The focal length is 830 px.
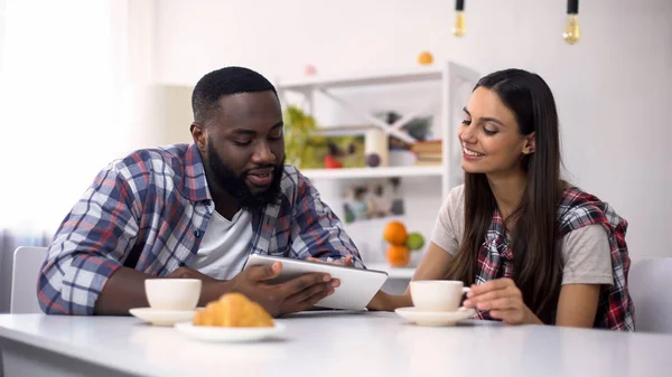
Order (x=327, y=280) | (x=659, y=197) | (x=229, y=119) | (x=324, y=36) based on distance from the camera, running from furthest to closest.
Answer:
(x=324, y=36), (x=659, y=197), (x=229, y=119), (x=327, y=280)

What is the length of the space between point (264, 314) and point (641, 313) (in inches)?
40.1

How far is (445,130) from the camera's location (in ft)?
10.8

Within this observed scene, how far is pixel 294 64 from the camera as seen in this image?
402 centimetres

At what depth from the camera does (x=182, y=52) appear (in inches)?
170

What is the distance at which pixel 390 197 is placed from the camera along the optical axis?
374 centimetres

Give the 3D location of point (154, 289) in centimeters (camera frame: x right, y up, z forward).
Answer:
(-27, -15, 124)

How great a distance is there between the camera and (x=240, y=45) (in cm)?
418

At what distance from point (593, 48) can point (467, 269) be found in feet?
6.02

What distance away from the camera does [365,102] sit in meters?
3.83

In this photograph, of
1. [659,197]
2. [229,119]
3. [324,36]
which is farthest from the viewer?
[324,36]

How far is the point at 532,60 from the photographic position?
3.45 m

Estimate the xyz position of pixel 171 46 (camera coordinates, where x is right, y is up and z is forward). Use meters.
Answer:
(-0.86, 0.75, 4.34)

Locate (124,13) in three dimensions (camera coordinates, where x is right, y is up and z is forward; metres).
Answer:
(-1.03, 0.85, 4.04)

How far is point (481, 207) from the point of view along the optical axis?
6.27 feet

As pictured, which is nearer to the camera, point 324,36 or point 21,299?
point 21,299

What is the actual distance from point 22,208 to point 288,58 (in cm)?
142

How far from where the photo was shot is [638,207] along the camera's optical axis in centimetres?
325

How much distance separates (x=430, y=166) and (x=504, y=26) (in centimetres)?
69

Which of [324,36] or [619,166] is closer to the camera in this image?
[619,166]

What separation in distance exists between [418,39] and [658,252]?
137cm

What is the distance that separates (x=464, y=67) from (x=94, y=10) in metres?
1.75

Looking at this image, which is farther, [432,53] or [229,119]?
[432,53]
